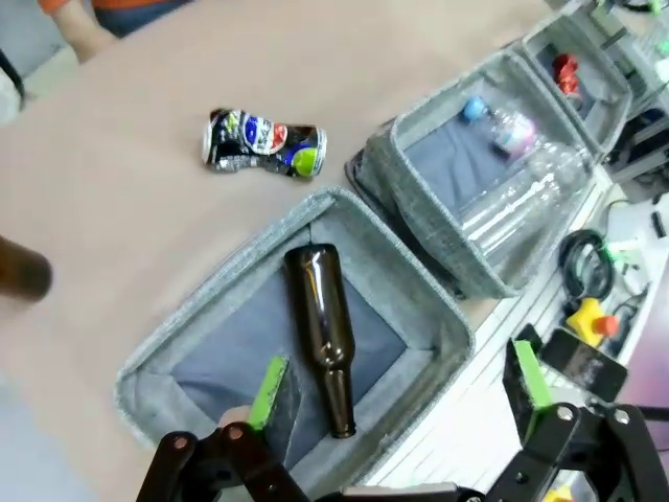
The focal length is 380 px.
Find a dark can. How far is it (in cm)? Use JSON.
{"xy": [263, 143], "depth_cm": 37.7}
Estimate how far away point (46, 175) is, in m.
0.35
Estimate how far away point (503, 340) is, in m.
0.61
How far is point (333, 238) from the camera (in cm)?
40.5
